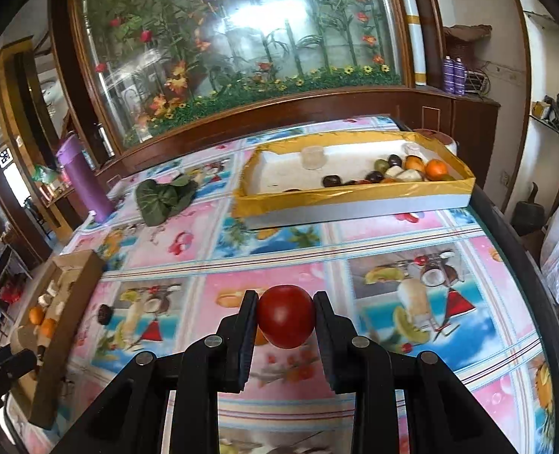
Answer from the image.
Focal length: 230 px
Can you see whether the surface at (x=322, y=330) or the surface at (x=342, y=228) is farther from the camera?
The surface at (x=342, y=228).

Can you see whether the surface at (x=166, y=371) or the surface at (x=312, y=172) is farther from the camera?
The surface at (x=312, y=172).

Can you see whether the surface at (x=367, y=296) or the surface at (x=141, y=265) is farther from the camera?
The surface at (x=141, y=265).

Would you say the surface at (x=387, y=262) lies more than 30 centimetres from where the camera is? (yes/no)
No.

